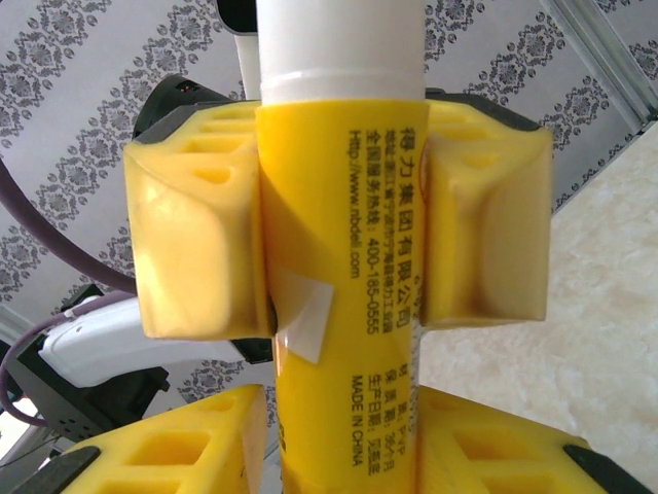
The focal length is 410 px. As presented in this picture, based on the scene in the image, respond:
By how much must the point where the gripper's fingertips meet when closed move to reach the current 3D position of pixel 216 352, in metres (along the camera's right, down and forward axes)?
(-0.077, 0.033, 0.179)

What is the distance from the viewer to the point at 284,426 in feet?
0.223

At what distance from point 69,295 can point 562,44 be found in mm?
945

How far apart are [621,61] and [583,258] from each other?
344 millimetres

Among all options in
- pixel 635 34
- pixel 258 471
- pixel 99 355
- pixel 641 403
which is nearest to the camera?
pixel 258 471

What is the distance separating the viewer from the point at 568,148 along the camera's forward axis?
2.306 ft

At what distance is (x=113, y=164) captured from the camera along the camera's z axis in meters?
0.654

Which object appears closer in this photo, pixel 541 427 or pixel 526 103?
pixel 541 427

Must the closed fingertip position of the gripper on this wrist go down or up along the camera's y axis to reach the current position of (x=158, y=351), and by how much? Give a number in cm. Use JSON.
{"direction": "down", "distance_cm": 3.7}

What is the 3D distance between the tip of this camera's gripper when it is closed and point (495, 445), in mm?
36

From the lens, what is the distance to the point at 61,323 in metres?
0.330

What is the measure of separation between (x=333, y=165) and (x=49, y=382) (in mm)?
370

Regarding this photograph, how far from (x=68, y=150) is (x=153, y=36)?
0.227 metres

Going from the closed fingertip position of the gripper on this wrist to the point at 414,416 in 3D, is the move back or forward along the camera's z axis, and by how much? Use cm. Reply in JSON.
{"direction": "back", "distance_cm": 2.6}

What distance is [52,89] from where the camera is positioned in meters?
0.610

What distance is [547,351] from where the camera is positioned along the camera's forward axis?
49.4cm

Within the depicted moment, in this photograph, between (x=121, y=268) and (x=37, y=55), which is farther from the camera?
(x=121, y=268)

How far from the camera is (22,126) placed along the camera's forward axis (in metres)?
0.624

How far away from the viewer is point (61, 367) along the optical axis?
320 millimetres

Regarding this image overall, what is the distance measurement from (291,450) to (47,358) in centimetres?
33.6

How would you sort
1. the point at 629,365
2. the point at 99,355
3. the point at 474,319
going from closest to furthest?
1. the point at 474,319
2. the point at 99,355
3. the point at 629,365

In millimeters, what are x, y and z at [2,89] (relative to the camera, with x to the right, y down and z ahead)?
(-493, -245, 605)

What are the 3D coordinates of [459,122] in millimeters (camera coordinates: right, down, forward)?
(25, -24, 76)

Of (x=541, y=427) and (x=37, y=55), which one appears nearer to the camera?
(x=541, y=427)

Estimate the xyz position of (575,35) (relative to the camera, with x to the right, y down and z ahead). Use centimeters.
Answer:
(39.2, -34.4, 63.7)

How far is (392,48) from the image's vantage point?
0.053 metres

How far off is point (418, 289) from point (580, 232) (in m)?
0.634
